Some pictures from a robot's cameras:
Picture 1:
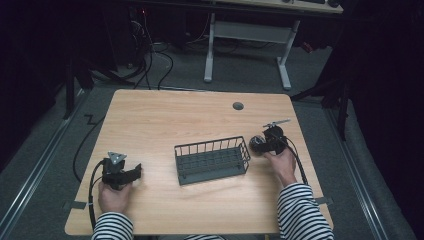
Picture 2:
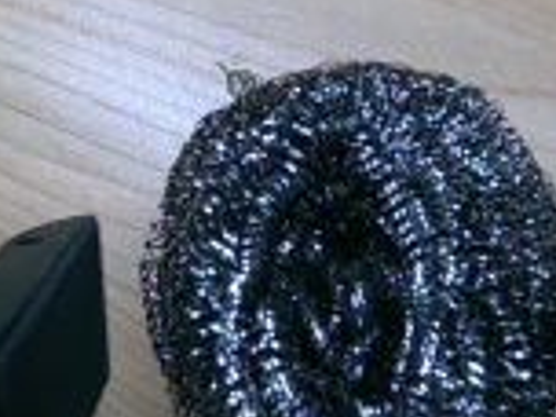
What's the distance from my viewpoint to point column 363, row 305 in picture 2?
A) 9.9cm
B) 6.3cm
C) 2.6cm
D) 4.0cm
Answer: A
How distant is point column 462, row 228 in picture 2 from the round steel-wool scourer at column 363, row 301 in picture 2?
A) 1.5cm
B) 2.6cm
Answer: A
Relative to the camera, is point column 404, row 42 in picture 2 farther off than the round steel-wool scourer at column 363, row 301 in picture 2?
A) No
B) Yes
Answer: B
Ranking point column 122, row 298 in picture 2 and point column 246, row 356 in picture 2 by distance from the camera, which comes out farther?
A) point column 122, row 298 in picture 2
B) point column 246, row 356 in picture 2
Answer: A
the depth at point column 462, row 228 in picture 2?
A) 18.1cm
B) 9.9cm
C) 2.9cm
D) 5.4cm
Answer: B
